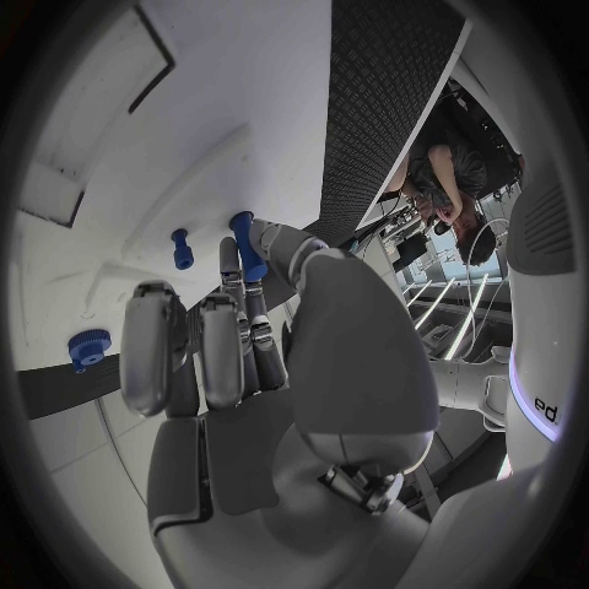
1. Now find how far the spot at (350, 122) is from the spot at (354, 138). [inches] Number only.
0.8
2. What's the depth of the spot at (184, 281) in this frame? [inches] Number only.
6.4
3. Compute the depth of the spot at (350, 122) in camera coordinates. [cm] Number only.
9.8
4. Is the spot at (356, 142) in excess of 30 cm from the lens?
Nope
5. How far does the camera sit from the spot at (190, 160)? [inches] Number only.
2.5
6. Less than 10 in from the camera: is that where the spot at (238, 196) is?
Yep
